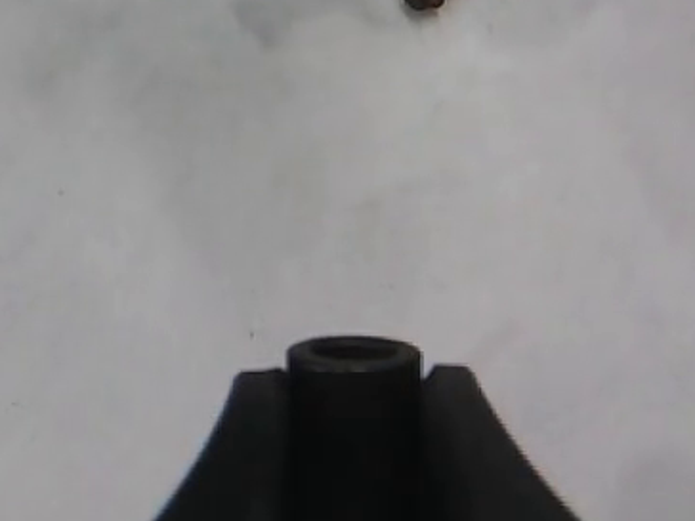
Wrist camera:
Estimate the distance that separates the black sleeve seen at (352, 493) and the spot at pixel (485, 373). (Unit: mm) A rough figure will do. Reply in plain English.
About 252 mm apart.
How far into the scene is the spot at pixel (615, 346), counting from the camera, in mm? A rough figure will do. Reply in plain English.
Roughly 356 mm from the viewpoint.
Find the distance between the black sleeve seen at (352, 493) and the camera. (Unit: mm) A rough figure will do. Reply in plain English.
Its depth is about 108 mm.
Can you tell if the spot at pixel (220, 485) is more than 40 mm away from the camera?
Yes.
